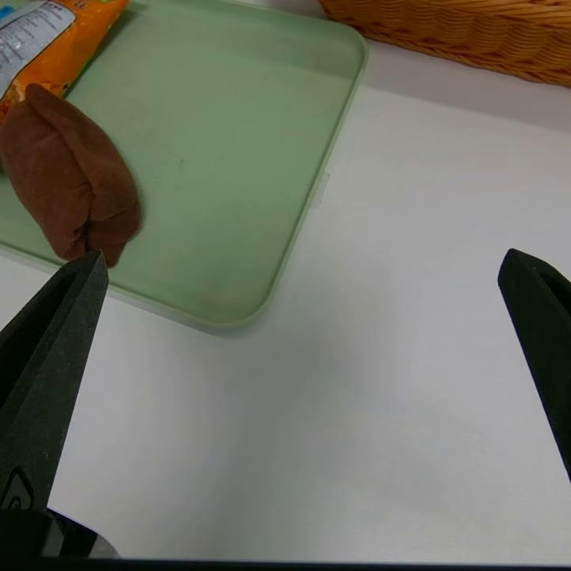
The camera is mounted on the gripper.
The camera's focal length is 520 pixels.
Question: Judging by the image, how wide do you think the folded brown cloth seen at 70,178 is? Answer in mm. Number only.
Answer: 74

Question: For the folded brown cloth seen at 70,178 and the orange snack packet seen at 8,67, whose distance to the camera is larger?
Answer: orange snack packet

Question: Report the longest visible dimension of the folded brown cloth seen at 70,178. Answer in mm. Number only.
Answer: 126

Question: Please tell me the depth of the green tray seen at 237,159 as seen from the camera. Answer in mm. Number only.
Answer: 389

